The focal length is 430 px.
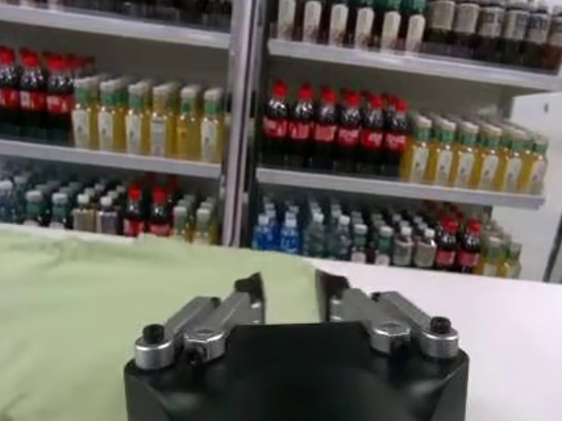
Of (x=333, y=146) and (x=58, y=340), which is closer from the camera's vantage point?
(x=58, y=340)

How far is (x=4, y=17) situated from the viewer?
1148 millimetres

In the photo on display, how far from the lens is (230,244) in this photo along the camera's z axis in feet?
3.972

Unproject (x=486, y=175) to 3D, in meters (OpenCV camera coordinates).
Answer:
(0.608, -0.103, 1.250)

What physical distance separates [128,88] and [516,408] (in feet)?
4.145

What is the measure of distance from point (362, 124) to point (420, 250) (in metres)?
0.417

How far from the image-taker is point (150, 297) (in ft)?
1.192

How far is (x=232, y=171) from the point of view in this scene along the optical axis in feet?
3.820

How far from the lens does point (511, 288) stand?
0.459 meters

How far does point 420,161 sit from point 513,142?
27.5 centimetres

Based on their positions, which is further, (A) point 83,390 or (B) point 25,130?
(B) point 25,130

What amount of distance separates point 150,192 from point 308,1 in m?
0.723

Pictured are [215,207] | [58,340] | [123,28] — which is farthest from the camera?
[215,207]

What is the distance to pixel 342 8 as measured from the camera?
3.901 ft

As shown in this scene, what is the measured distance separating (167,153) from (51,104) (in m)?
0.336

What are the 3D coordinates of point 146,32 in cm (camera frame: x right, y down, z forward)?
(-35.3, -46.9, 115.2)

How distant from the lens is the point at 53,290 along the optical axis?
35.9 cm

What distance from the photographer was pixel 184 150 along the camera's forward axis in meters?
1.271

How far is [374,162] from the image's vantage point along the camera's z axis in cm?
127.6

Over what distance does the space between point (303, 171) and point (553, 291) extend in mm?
847

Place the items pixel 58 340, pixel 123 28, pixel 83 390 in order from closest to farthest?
pixel 83 390, pixel 58 340, pixel 123 28

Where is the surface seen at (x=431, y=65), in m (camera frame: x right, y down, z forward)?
(0.413, -0.399, 1.170)

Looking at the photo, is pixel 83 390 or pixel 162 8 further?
pixel 162 8
